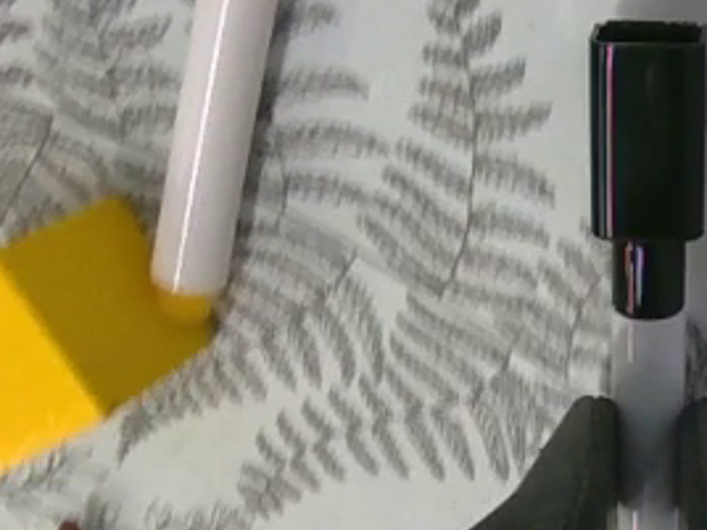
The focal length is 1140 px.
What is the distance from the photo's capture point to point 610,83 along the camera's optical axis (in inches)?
4.77

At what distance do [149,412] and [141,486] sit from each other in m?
0.014

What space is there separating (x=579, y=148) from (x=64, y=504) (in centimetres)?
10.8

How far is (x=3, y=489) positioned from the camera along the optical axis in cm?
20.6

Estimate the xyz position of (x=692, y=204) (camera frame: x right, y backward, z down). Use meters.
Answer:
(0.038, -0.124, -0.007)

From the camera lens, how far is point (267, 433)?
7.05 inches

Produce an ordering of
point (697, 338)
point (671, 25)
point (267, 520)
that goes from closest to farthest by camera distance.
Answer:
point (671, 25)
point (697, 338)
point (267, 520)

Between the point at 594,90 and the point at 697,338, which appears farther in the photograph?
the point at 697,338

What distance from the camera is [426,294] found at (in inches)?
6.26

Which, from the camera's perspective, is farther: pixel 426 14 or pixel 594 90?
pixel 426 14

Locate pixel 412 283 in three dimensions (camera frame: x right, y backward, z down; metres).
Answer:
(0.008, -0.160, 0.003)

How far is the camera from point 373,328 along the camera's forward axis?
165 millimetres

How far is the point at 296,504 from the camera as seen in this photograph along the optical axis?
0.182m

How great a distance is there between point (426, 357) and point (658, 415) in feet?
0.122

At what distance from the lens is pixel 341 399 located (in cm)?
17.1

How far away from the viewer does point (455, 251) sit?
0.155 meters

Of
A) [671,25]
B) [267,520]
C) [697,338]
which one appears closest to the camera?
[671,25]

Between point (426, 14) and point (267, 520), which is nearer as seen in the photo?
point (426, 14)

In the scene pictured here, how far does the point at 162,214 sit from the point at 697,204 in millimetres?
74

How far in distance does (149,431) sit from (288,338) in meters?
0.031

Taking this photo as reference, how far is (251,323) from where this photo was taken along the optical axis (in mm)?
173

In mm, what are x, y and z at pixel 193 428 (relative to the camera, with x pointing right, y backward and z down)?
(-23, -185, 25)

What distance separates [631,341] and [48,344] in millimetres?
72
